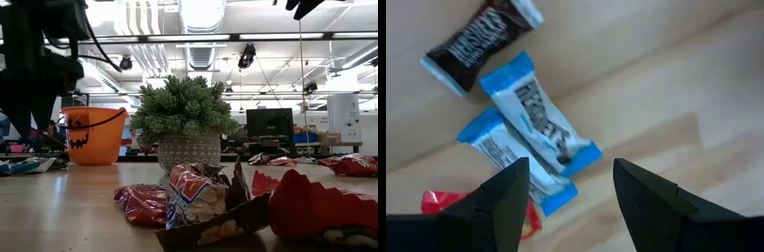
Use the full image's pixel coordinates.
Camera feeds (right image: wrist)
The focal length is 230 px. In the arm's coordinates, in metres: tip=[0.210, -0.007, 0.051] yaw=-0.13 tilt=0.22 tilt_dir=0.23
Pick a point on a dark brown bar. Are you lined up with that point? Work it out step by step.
Dark brown bar: at (476, 43)
Spot straight below the gripper: (554, 140)
Gap right in the image: about -0.043 m
Gap up in the image: about 0.060 m
Image right, in the arm's axes = (cos(yaw), sin(yaw)) = (cos(-0.13), sin(-0.13)) = (0.992, -0.130)
Image up, in the arm's axes = (-sin(yaw), cos(yaw)) = (0.130, 0.992)
Move = gap right * image right + gap up * image up = -0.043 * (0.992, -0.130) + 0.060 * (0.130, 0.992) = (-0.035, 0.065) m
Target = tip + move = (0.210, -0.007) + (-0.035, 0.065) = (0.175, 0.058) m
Length of the move = sqrt((-0.035)^2 + 0.065^2) = 0.074 m
Lined up (within 0.02 m)? 0.074 >= 0.02, so no
